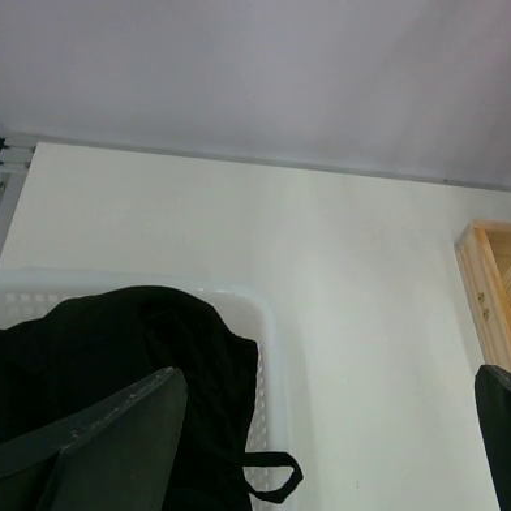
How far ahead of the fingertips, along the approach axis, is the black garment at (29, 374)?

93 mm

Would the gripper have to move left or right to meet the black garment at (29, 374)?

left

